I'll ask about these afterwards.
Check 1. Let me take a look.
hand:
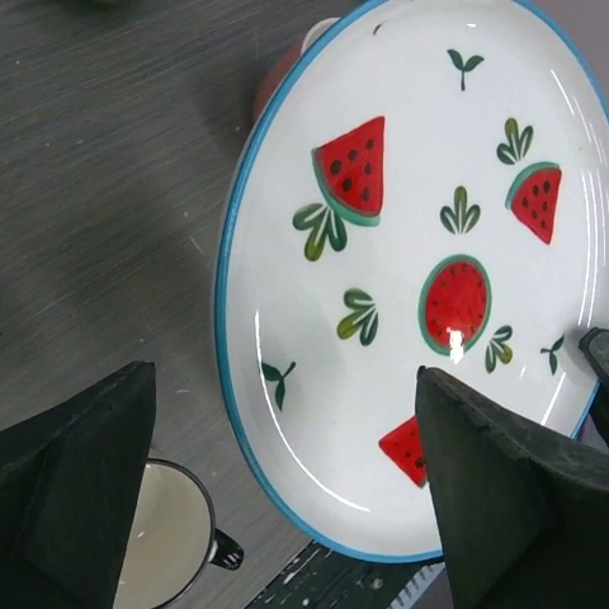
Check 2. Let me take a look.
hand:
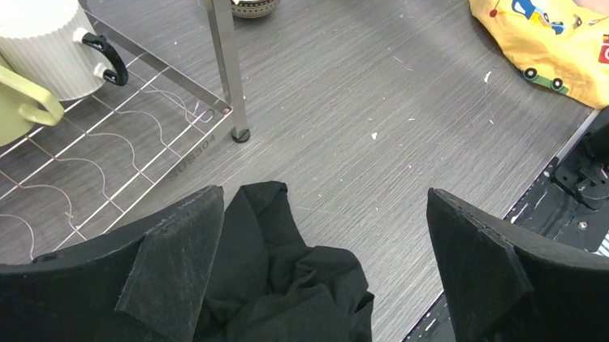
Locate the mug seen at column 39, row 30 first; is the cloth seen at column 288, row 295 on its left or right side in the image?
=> right
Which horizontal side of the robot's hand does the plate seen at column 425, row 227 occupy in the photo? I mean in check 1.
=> right
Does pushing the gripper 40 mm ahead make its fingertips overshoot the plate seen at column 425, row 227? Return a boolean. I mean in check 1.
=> False
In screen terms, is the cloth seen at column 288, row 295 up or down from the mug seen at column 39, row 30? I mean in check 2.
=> down
